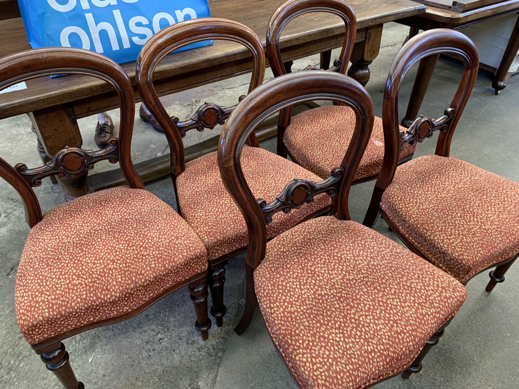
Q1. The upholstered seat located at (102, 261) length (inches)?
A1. 18.8 inches

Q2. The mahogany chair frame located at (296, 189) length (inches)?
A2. 27.5 inches

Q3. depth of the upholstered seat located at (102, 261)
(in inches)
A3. 42.6 inches

